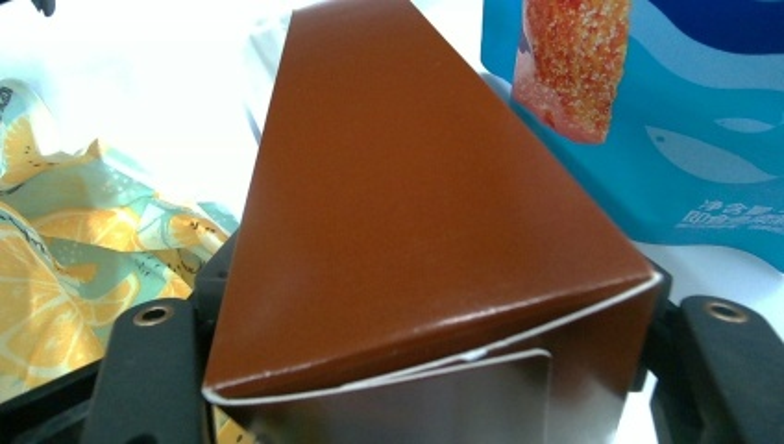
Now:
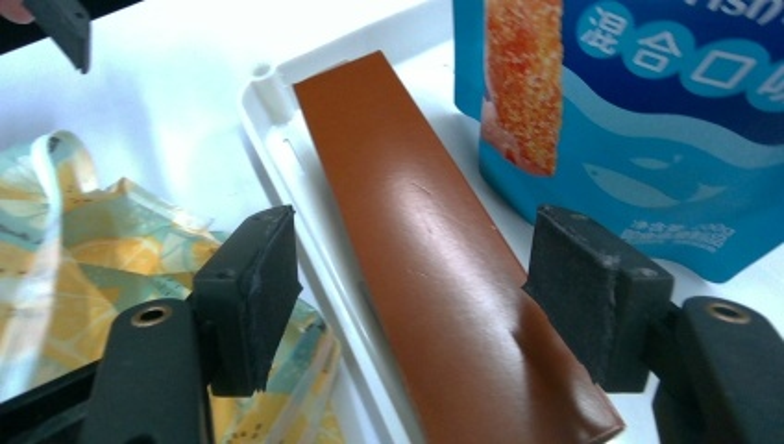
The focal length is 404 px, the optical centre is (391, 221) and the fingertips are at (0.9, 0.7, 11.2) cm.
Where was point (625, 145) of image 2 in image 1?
[712, 100]
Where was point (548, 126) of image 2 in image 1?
[603, 79]
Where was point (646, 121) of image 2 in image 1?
[748, 65]
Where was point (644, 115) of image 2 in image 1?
[747, 57]
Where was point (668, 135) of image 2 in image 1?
[777, 86]
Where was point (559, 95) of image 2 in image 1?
[624, 35]
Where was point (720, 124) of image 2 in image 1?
out of view
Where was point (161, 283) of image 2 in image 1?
[140, 262]
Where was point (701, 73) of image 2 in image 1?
out of view
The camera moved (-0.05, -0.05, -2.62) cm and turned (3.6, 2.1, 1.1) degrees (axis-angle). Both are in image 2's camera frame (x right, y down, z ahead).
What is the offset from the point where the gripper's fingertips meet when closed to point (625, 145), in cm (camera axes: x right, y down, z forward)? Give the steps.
Match in image 1: (712, 100)
Lens distortion: small
With the camera's turn undone = (712, 100) rotated by (-3.6, -2.1, -1.1) degrees = (681, 124)
Disparity in x = 681 - 625 = 56 px
Pixels from centre = 681 - 391 = 290 px
Depth = (focal length * move right - pixels from centre * move ahead) / disparity = (404 * (-0.05) - 290 * (-2.62)) / 56 = (-20.2 - (-759.8)) / 56 = 739.6 / 56 = 13.2 cm
Right of the camera = (x - centre x) * depth / focal length = (625 - 391) * 13.2 / 404 = 7.6 cm
Down from the camera = (y - centre y) * depth / focal length = (145 - 221) * 13.2 / 404 = -2.5 cm
From the fingertips = (right, down, depth) - fingertips = (7.6, -2.5, 13.2) - (0.9, 0.7, 11.2) = (6.7, -3.2, 2.0) cm
Between the fingers? no
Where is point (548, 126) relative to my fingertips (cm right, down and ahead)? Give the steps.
Match in image 1: (603, 79)
Lens distortion: small
With the camera's turn undone = (603, 79) rotated by (-3.6, -2.1, -1.1) degrees = (578, 105)
Disparity in x = 578 - 548 = 30 px
Pixels from centre = 578 - 391 = 187 px
Depth = (focal length * move right - pixels from centre * move ahead) / disparity = (404 * (-0.05) - 187 * (-2.62)) / 30 = (-20.2 - (-489.94)) / 30 = 469.74 / 30 = 15.7 cm
Right of the camera = (x - centre x) * depth / focal length = (548 - 391) * 15.7 / 404 = 6.1 cm
Down from the camera = (y - centre y) * depth / focal length = (126 - 221) * 15.7 / 404 = -3.7 cm
From the fingertips = (right, down, depth) - fingertips = (6.1, -3.7, 15.7) - (0.9, 0.7, 11.2) = (5.2, -4.4, 4.5) cm
Between the fingers? no
